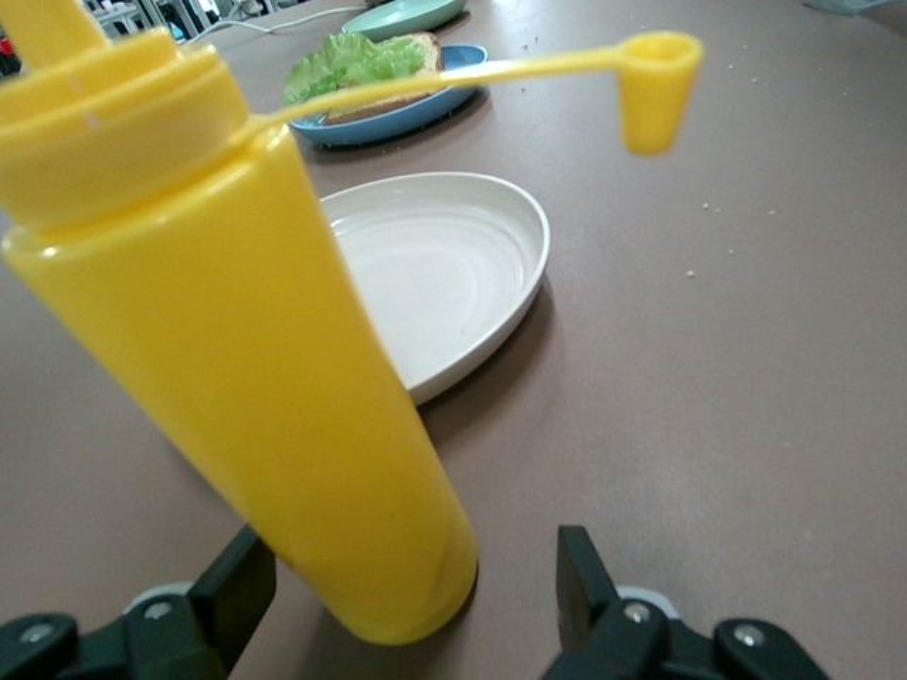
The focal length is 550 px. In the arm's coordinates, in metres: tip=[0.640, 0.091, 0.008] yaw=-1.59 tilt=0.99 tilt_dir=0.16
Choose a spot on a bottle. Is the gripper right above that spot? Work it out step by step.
Bottle: pixel (271, 354)
Spot straight below the gripper: (420, 541)
Error right in the image ≈ 0.006 m (measured in the arm's xy plane; from this camera angle, the point appears left of the landing spot)
Error up in the image ≈ -0.019 m (measured in the arm's xy plane; from this camera angle, the point appears above the landing spot)
Image right, in the arm's axes = (cos(yaw), sin(yaw)) = (cos(-1.59), sin(-1.59)) = (-0.019, -1.000)
Image up, in the arm's axes = (-sin(yaw), cos(yaw)) = (1.000, -0.019)
Move = error right × image right + error up × image up = 0.006 × (-0.019, -1.000) + (-0.019) × (1.000, -0.019) = (-0.019, -0.006) m
Target = tip + move = (0.640, 0.091) + (-0.019, -0.006) = (0.621, 0.085) m
Distance to move = √((-0.019)² + (-0.006)²) = 0.01992 m
Lined up (within 0.02 m)? 0.01992 < 0.02, so yes
